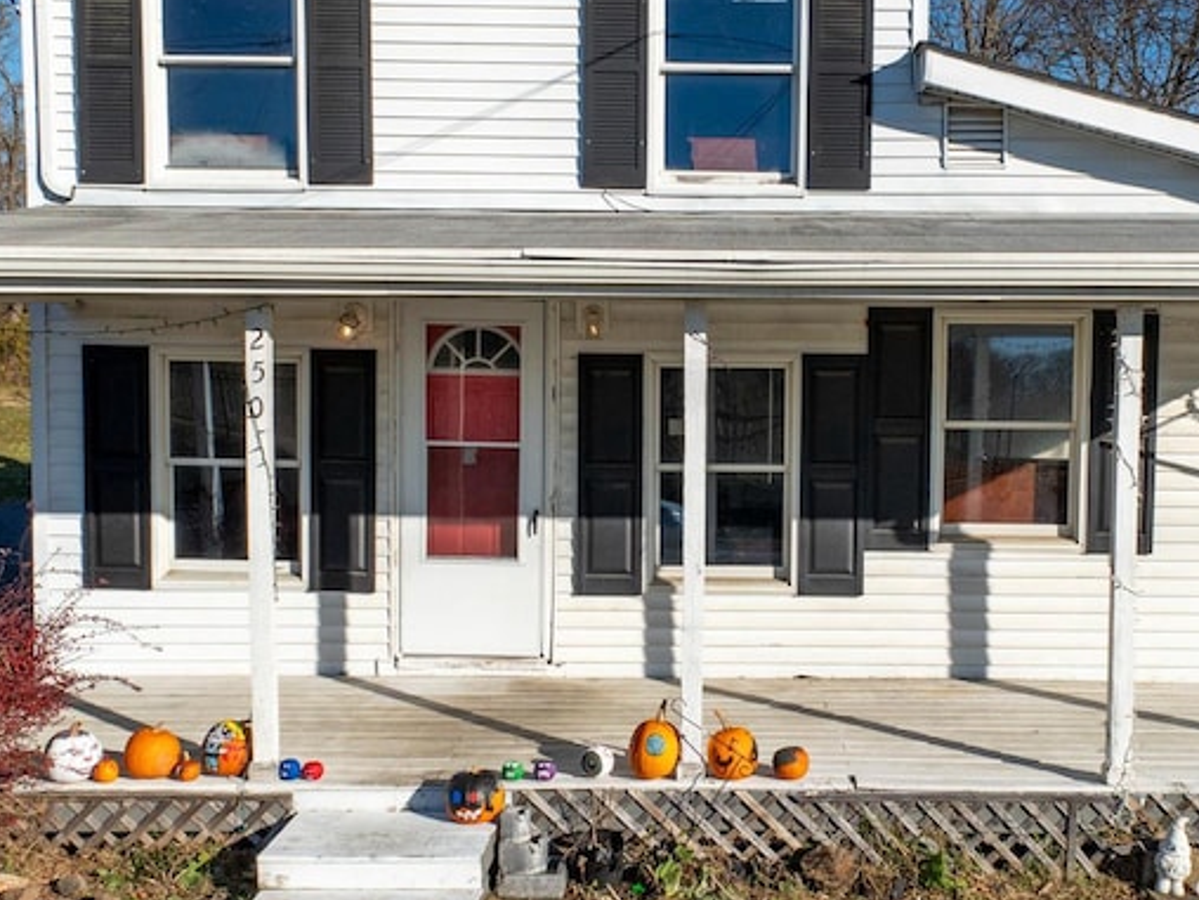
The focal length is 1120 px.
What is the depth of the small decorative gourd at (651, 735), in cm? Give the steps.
Endpoints: (665, 699), (665, 780)
Physical span ≈ 36.6 cm
Span in pixels = 780 − 699 = 81 px
Depth = focal length × physical span ÷ span in pixels = 1120 × 36.6 ÷ 81 = 506.1 cm
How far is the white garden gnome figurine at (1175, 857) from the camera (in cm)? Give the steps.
Endpoints: (1175, 816), (1173, 898)
Physical span ≈ 35.3 cm
Span in pixels = √((1175 − 1173)² + (898 − 816)²) = 82 px
Depth = focal length × physical span ÷ span in pixels = 1120 × 35.3 ÷ 82 = 482.1 cm
